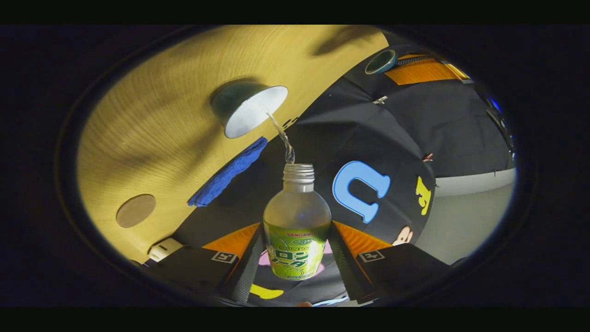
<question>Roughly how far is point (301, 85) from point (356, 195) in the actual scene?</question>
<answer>roughly 22.8 inches</answer>
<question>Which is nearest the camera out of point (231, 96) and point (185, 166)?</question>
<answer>point (231, 96)</answer>
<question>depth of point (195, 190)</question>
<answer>About 11.6 inches from the camera.</answer>
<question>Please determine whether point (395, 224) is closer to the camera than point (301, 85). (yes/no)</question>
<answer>no</answer>
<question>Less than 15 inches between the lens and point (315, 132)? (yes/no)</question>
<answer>no</answer>
